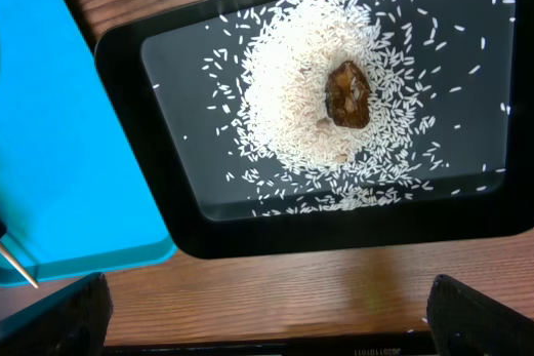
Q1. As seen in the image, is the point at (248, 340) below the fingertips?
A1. yes

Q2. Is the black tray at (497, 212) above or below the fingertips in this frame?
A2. above

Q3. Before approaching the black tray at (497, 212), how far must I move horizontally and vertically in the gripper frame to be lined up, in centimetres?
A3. right by 16.8 centimeters and down by 5.8 centimeters

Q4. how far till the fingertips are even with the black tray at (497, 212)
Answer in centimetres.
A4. ~13.7 centimeters

